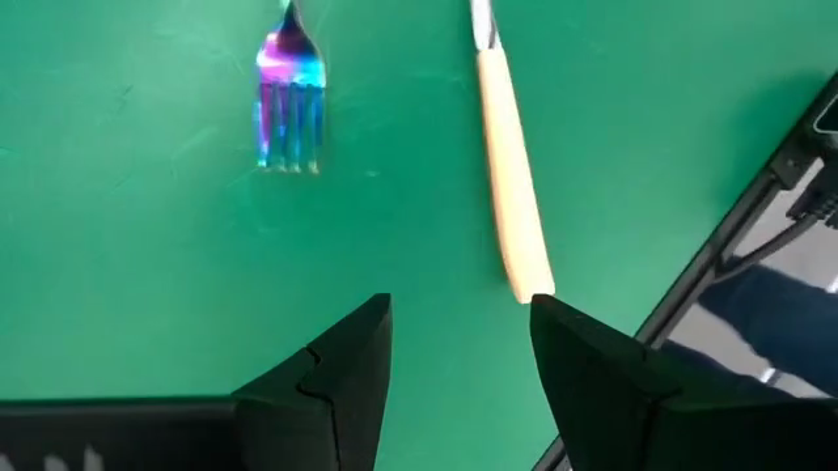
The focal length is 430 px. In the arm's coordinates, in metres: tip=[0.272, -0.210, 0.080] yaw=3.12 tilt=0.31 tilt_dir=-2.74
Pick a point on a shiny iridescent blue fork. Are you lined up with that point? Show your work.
Shiny iridescent blue fork: at (290, 63)
Going straight down, the gripper lands at: (396, 245)
Error right in the picture ≈ -0.040 m
Error up in the picture ≈ 0.071 m
Picture right, in the arm's axes = (cos(yaw), sin(yaw)) = (cos(3.12), sin(3.12)) = (-1.000, 0.022)
Picture up, in the arm's axes = (-sin(yaw), cos(yaw)) = (-0.022, -1.000)
Move = error right × picture right + error up × picture up = -0.040 × (-1.000, 0.022) + 0.071 × (-0.022, -1.000) = (0.038, -0.072) m
New position = tip + move = (0.272, -0.210) + (0.038, -0.072) = (0.310, -0.282) m
Distance to move = √(0.038² + (-0.072)²) = 0.081 m
Lined up (within 0.02 m)? 0.081 ≥ 0.02, so no
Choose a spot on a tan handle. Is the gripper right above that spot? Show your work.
Tan handle: at (516, 217)
Going straight down, the gripper lands at: (396, 245)
Error right in the picture ≈ 0.050 m
Error up in the picture ≈ 0.011 m
Picture right, in the arm's axes = (cos(yaw), sin(yaw)) = (cos(3.12), sin(3.12)) = (-1.000, 0.022)
Picture up, in the arm's axes = (-sin(yaw), cos(yaw)) = (-0.022, -1.000)
Move = error right × picture right + error up × picture up = 0.050 × (-1.000, 0.022) + 0.011 × (-0.022, -1.000) = (-0.050, -0.010) m
New position = tip + move = (0.272, -0.210) + (-0.050, -0.010) = (0.222, -0.220) m
Distance to move = √((-0.050)² + (-0.010)²) = 0.051 m
Lined up (within 0.02 m)? 0.051 ≥ 0.02, so no
